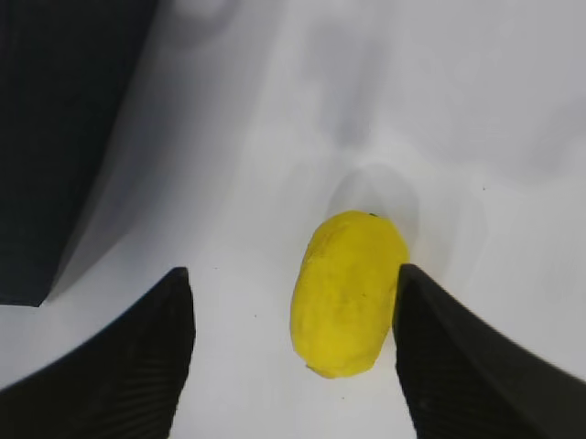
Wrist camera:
> Depth estimate for the lemon seen at [348, 293], please. I need it in metres. Tell me briefly.
0.171 m from the camera.
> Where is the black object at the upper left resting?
It appears to be on the same pale surface as the yellow object.
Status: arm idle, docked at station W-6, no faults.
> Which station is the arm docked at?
Station W-6
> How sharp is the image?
The image is somewhat soft and blurry, especially at the dark gripper fingers.
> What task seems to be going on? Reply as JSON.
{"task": "reaching to grasp an object on the table"}
